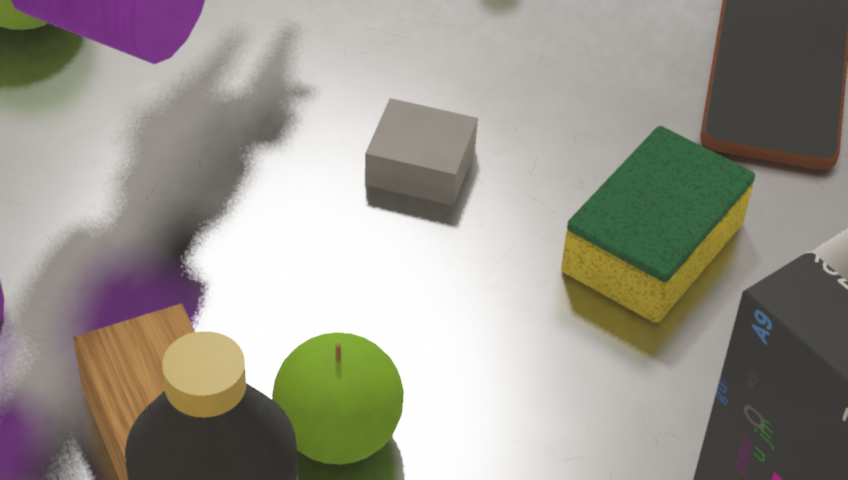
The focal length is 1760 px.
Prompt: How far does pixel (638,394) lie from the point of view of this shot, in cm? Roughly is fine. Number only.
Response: 86

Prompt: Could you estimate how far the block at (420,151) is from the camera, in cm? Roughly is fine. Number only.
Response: 93

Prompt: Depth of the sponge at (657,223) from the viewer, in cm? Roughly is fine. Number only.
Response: 89

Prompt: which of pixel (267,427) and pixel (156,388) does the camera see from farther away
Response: pixel (156,388)

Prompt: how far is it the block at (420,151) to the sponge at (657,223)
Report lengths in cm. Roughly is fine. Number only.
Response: 13

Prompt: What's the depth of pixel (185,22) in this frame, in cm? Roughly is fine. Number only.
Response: 86

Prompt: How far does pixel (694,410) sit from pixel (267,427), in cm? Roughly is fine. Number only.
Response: 27

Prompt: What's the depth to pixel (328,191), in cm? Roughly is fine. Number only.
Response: 94

